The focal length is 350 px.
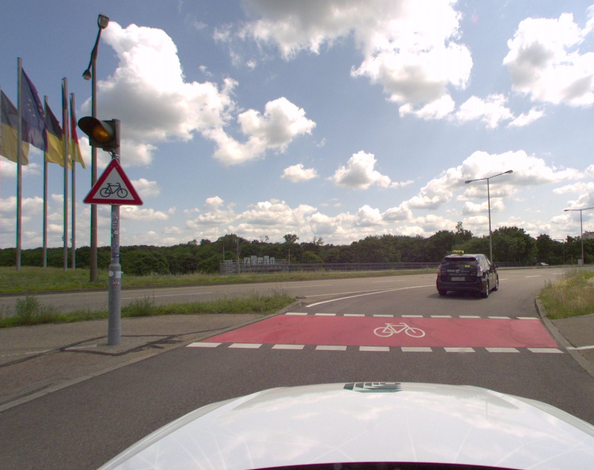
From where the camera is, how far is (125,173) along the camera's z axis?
6.35 meters

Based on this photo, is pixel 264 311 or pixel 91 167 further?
pixel 91 167

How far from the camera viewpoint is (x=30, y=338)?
21.6ft

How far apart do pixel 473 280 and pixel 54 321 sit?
10.8 m

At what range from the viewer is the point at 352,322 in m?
7.57

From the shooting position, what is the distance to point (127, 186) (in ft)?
20.7

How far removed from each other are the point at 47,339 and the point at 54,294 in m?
9.61

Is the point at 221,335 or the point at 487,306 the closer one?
the point at 221,335

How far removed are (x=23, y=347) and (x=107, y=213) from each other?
228 centimetres

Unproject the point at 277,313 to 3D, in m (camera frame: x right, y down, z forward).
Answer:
(-0.38, 1.94, 8.87)

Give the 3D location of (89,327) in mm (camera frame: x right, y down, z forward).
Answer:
(-3692, 1712, 7302)

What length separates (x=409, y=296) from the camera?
1179 cm

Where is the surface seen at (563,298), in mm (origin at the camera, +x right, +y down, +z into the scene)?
(7716, 1793, 8704)

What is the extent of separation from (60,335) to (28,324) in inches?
48.1

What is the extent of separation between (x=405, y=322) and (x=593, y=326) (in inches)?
153

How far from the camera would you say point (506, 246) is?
69.0 metres

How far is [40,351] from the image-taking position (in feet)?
19.2

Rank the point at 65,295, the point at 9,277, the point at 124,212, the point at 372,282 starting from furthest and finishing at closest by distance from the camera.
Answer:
the point at 9,277 > the point at 372,282 > the point at 65,295 > the point at 124,212

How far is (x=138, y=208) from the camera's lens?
6616 mm

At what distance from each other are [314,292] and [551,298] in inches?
320

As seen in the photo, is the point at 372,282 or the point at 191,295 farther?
the point at 372,282

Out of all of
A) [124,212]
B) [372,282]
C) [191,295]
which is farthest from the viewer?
[372,282]

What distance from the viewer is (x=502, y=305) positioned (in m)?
9.42
